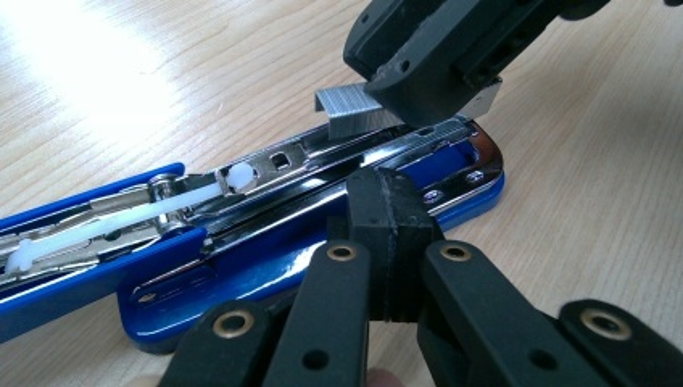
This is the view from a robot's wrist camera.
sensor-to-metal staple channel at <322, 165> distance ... 0.103 meters
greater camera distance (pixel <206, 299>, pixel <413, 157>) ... Pixel <413, 157>
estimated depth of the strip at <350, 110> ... 0.095 meters
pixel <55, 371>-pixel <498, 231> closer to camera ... Pixel <55, 371>
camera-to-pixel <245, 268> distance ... 0.102 meters
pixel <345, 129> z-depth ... 0.098 meters
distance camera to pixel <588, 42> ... 0.190 meters
